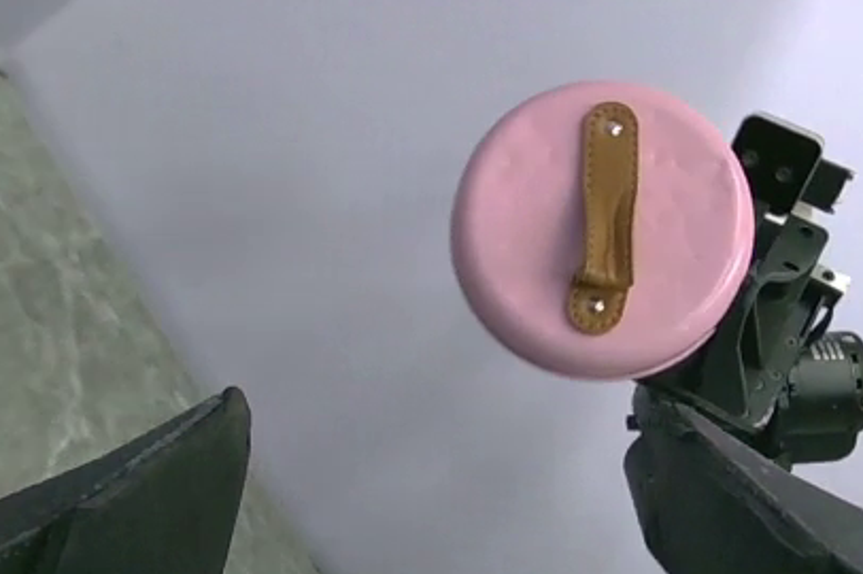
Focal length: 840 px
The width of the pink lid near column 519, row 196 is 103 millimeters.
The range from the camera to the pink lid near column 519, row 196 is 286 millimeters.
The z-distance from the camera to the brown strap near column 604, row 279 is 272 millimeters.
